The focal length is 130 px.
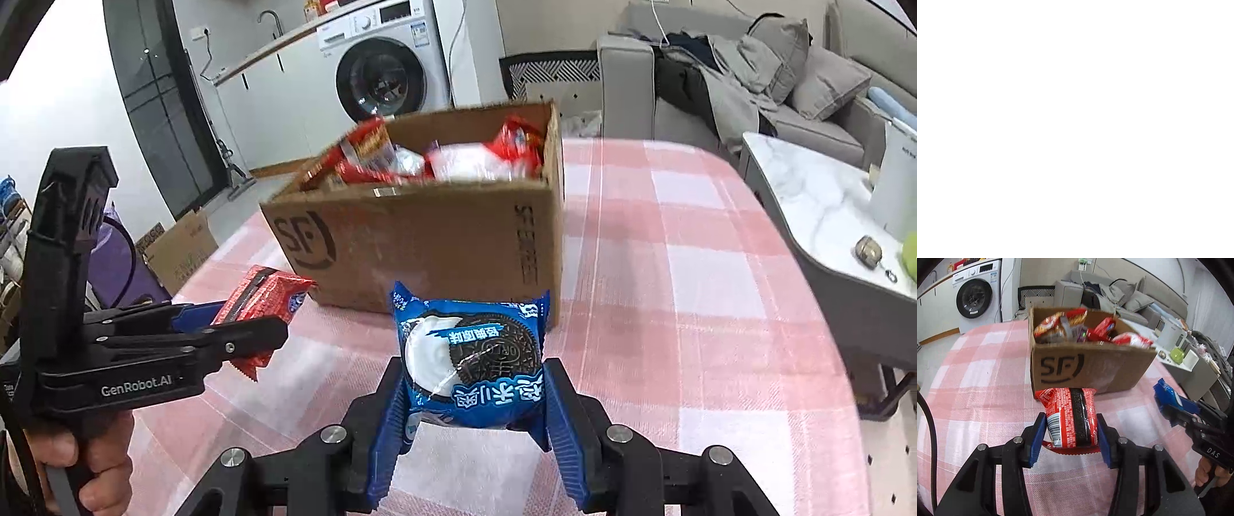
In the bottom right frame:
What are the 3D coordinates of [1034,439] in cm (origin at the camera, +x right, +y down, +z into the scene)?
(-2.8, 3.6, 7.8)

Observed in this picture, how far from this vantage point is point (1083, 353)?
15.4 cm

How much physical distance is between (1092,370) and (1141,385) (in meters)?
0.195

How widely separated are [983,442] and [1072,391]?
16.5 cm

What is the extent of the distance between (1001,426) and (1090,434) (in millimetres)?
152

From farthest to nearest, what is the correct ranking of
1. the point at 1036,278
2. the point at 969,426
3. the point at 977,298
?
the point at 1036,278 > the point at 977,298 > the point at 969,426

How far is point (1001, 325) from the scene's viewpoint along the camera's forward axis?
38.5 cm

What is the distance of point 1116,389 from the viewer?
25.6cm

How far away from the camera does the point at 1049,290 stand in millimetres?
1614

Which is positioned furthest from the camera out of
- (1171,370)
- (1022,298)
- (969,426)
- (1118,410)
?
(1022,298)

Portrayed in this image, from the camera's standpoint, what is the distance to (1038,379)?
168mm

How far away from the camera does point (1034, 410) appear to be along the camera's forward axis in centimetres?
20.5

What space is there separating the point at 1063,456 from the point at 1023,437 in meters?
0.113

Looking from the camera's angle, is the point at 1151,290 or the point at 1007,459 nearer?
the point at 1007,459

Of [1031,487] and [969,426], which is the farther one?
[969,426]

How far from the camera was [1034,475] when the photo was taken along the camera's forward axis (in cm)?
13.8

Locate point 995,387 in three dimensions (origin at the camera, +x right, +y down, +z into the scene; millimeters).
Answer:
(-159, 1, 215)

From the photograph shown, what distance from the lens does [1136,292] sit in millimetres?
1483

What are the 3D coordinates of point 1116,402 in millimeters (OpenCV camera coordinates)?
(85, 33, 251)

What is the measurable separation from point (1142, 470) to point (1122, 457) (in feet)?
0.551

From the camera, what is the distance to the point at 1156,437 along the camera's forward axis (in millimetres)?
211

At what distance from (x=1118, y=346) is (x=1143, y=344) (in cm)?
6.7

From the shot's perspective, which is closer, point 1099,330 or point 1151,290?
point 1099,330
